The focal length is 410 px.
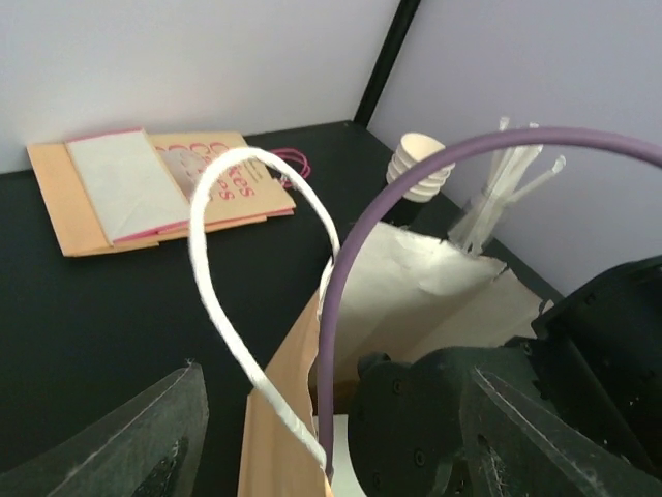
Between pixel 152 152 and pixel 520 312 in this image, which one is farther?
pixel 152 152

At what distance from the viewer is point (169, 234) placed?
0.523m

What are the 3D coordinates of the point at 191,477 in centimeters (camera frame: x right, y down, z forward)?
(-3.2, 5.1, 9.1)

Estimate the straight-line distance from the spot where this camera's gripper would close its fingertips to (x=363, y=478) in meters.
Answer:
0.093

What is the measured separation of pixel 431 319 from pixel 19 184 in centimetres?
54.6

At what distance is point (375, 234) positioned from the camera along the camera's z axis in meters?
0.256

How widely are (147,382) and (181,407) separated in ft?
1.215

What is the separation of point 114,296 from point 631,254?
79.1cm

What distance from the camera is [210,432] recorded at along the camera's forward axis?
1.285ft

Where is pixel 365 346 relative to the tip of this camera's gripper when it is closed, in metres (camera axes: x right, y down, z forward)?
(0.026, 0.044, 0.234)

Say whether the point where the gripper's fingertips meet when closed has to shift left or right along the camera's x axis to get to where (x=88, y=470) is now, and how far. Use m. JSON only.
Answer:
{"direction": "left", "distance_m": 0.034}

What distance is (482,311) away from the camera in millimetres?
300

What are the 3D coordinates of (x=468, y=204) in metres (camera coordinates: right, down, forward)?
(0.232, -0.080, 0.694)

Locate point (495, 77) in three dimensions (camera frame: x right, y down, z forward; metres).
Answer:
(0.305, -0.325, 0.753)

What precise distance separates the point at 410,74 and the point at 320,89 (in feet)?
0.674

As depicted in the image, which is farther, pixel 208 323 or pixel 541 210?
pixel 541 210

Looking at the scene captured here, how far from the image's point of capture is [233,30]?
24.36 inches

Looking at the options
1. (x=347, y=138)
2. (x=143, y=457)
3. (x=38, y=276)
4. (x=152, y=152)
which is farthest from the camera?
(x=347, y=138)

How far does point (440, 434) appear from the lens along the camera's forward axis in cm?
13.8

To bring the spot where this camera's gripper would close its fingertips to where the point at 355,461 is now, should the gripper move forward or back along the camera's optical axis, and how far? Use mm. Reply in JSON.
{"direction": "forward", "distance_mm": 76}

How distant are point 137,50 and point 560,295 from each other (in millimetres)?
792

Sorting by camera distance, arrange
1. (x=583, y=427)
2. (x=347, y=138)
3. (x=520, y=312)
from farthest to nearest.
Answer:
(x=347, y=138) > (x=520, y=312) > (x=583, y=427)

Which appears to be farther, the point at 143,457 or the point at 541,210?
the point at 541,210

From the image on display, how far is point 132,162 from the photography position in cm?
56.9

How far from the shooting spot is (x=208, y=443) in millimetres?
384

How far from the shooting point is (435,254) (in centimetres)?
27.1
